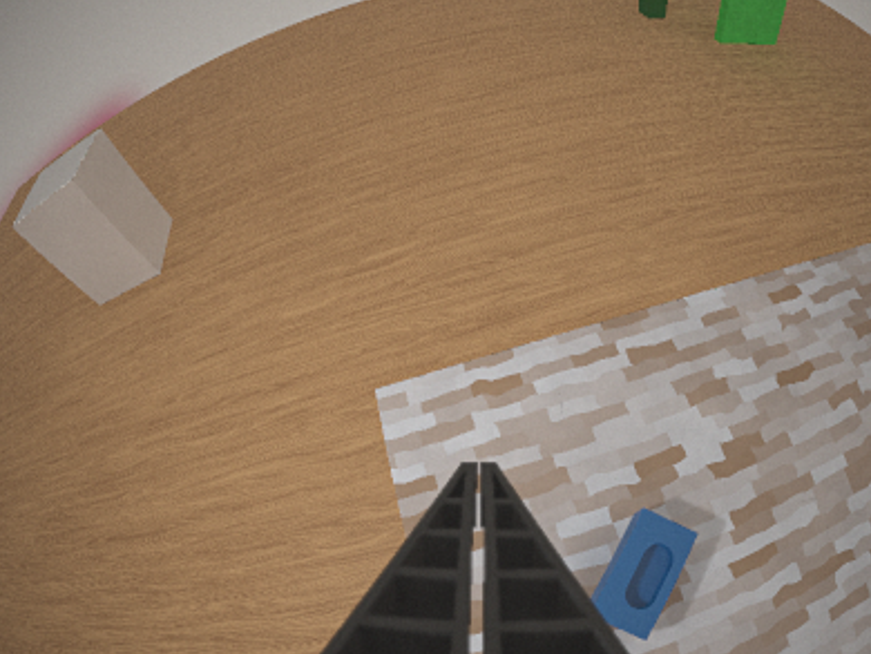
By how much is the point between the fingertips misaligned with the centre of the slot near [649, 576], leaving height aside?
~0.13m.
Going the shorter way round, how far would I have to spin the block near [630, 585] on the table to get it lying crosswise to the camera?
~57 deg.
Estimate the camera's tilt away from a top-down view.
~33 deg.
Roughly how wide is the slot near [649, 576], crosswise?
~0.03m.
